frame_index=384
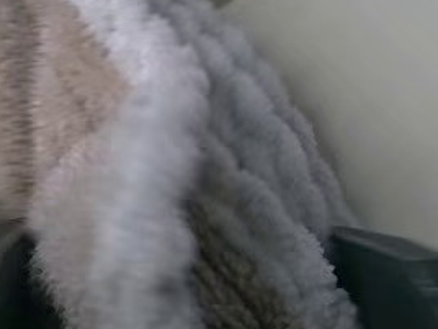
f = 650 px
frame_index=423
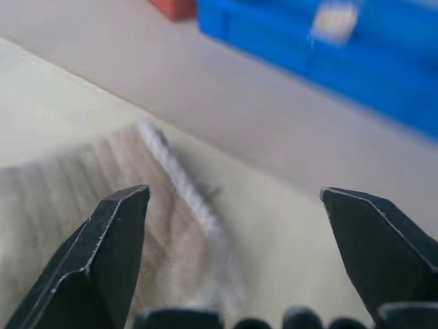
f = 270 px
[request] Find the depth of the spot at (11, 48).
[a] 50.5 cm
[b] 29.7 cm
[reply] b
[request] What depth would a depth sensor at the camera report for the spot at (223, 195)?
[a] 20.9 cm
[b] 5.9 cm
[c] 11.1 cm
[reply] a
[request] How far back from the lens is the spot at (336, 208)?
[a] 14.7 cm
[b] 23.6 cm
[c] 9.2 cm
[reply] c
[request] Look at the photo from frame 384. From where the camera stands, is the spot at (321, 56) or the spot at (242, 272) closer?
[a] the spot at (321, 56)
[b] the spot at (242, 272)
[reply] b
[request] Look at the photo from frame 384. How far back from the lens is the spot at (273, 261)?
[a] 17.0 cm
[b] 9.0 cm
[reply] b
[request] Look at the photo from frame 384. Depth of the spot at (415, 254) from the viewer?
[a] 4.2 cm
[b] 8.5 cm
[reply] b
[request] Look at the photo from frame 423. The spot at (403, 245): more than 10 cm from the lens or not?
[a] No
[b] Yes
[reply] a
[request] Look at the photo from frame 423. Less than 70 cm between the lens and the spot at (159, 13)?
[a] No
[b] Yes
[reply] b
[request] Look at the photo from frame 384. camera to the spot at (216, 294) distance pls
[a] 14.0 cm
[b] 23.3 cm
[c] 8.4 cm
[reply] c
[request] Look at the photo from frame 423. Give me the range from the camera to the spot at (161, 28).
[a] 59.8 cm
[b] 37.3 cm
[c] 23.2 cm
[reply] b
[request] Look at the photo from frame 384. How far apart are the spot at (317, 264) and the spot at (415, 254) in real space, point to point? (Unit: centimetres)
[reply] 1.4 cm
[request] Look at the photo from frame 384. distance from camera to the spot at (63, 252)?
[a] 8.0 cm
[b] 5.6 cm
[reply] a
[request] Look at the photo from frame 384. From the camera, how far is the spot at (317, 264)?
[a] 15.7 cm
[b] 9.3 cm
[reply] b
